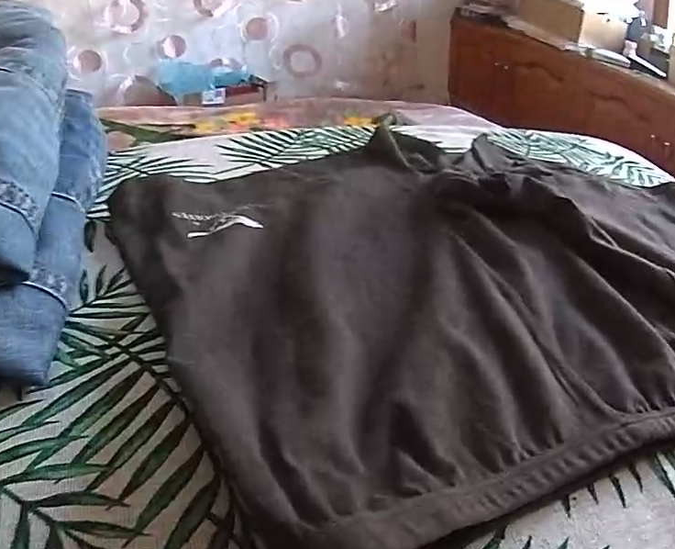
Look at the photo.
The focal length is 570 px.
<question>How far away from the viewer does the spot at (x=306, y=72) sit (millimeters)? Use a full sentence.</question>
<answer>Measured from the camera, the spot at (x=306, y=72) is 2040 millimeters away.</answer>
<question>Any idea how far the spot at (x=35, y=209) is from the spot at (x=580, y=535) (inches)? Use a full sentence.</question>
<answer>The spot at (x=35, y=209) and the spot at (x=580, y=535) are 8.6 inches apart.</answer>
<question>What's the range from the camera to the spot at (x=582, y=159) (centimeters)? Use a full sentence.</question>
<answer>From the lens, the spot at (x=582, y=159) is about 46.3 centimeters away.</answer>
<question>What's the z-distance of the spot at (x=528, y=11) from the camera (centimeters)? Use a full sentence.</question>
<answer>The camera sees the spot at (x=528, y=11) at a depth of 179.1 centimeters.</answer>
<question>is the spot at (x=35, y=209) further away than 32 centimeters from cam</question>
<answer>No.</answer>
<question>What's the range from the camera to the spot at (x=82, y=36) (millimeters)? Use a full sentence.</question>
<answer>The spot at (x=82, y=36) is at a depth of 1732 millimeters.</answer>
